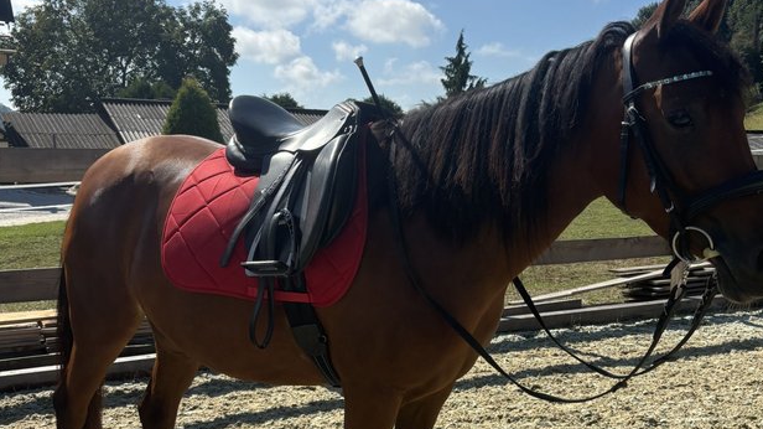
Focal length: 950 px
1. What's the 3D distance the black bridle at (671, 215) to the bay horse at (440, 246) (feet)?
2.0 feet.
2. Depth estimate for the bay horse at (440, 246), please. Report lengths in feet.
8.2 feet.
